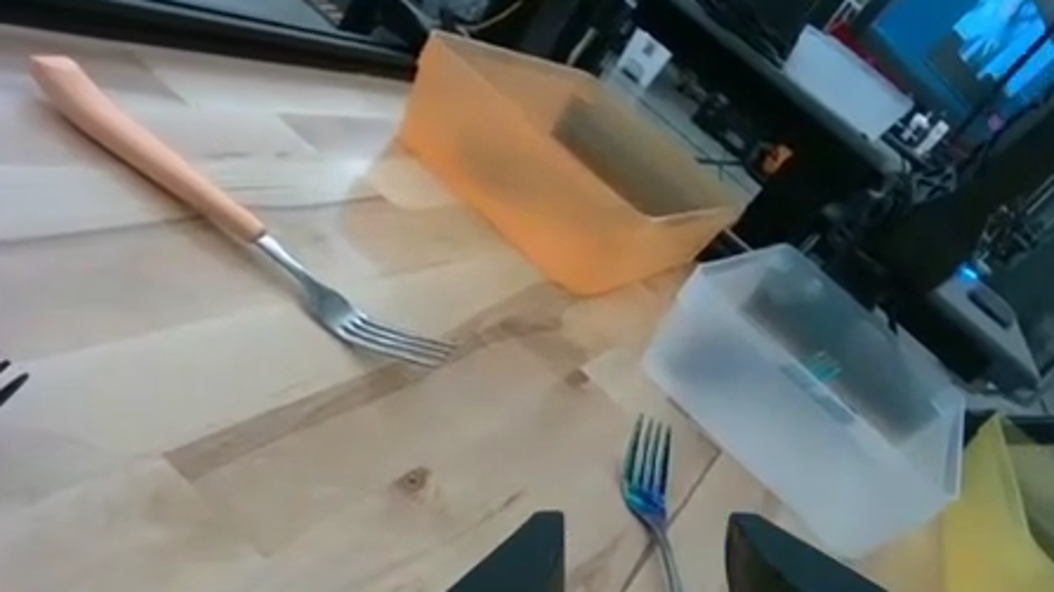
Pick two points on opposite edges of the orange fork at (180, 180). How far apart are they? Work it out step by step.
Actual size ≈ 19.4 cm
Edges: (34, 70), (427, 367)
Size in pixels = √((427 − 34)² + (367 − 70)²) = 493 px
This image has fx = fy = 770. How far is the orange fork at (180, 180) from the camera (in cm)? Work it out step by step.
Depth = focal length × actual size / size in pixels = 770 × 19.4 / 493 = 30.3 cm
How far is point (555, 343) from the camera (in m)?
0.41
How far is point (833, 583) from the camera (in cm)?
8.1
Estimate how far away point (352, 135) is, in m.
0.45
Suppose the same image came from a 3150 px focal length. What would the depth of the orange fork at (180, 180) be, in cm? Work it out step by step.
Depth = focal length × actual size / size in pixels = 3150 × 19.4 / 493 = 124.0 cm
